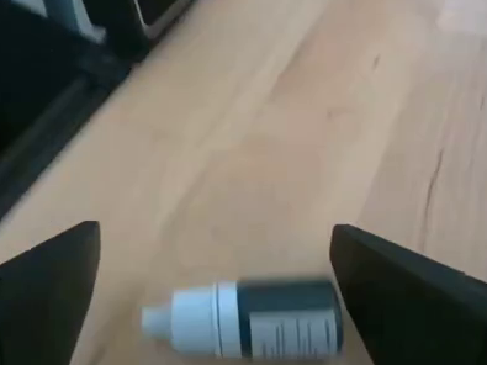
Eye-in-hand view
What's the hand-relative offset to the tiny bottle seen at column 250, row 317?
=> 1 cm right, 1 cm down and 2 cm back
